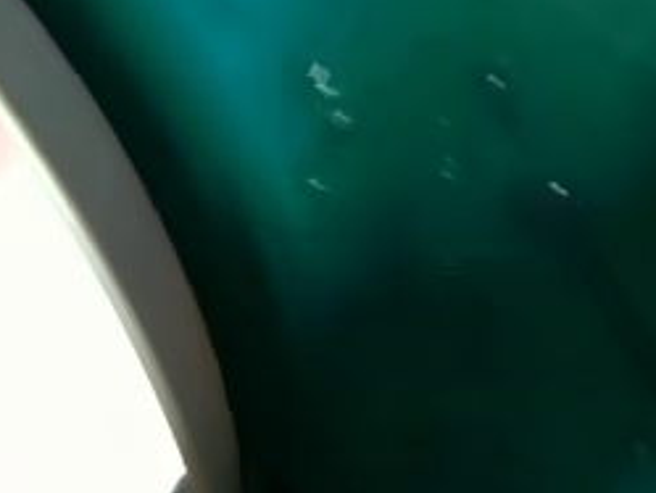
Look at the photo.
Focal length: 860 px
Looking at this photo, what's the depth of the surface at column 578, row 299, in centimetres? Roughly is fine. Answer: Its depth is about 8 centimetres.
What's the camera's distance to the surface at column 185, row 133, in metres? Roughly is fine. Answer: Roughly 0.08 metres from the viewpoint.
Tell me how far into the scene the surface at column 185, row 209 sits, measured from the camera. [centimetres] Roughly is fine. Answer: About 9 centimetres from the camera.
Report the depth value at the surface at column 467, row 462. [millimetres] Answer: Somewhere near 88 millimetres.
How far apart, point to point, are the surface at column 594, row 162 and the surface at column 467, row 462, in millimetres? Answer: Around 34 millimetres.
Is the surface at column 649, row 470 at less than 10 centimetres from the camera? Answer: yes
